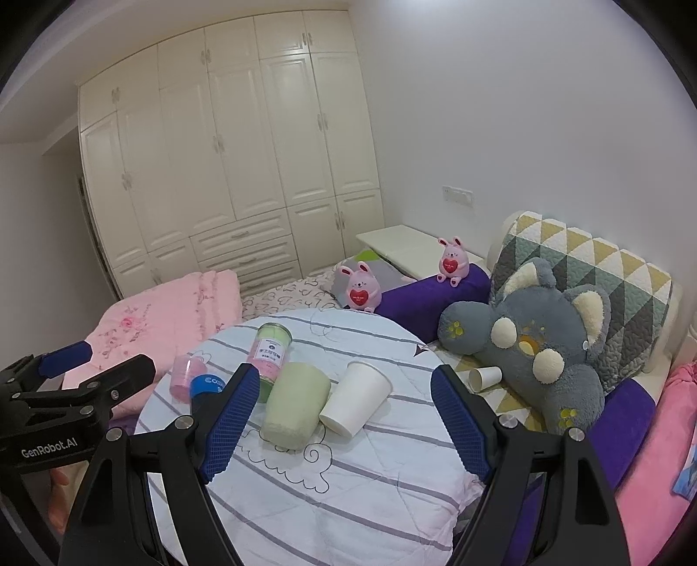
Which wording, farther from or closer to, turns 'the white cup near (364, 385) is ___ the lens than the grey plush toy' into a correct statement?
a) closer to
b) farther from
a
Someone says the grey plush toy is nearer to the camera than the white cup. Are they right?
a) yes
b) no
b
Is this statement true or false: the grey plush toy is not to the right of the white cup?
a) false
b) true
a
In image pixels, stepping by dx = x of the grey plush toy minus x of the white cup moves you which way, right or left?
a) right
b) left
a
